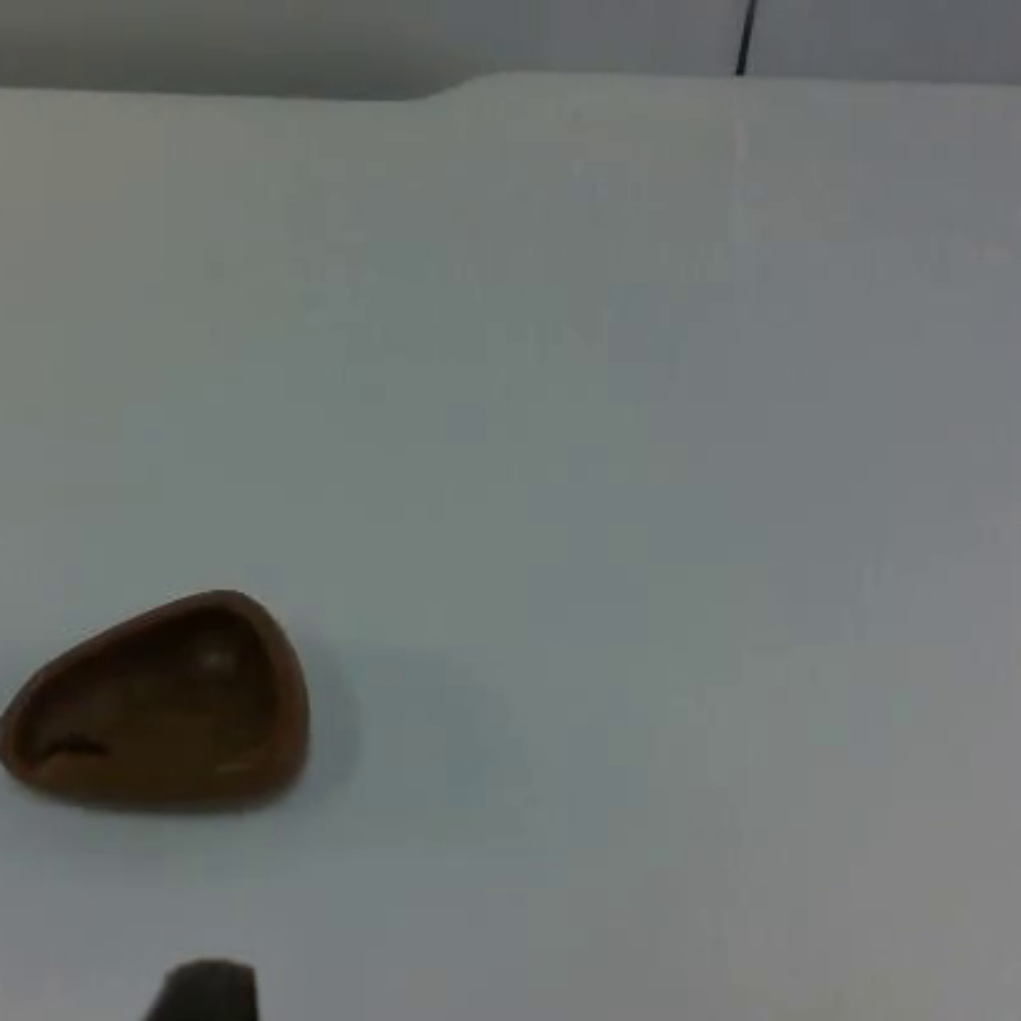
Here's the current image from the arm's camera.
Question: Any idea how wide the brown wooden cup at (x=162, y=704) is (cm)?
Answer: 6.5

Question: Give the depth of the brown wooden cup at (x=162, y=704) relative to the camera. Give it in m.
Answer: 0.475

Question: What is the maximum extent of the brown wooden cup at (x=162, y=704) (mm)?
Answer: 91

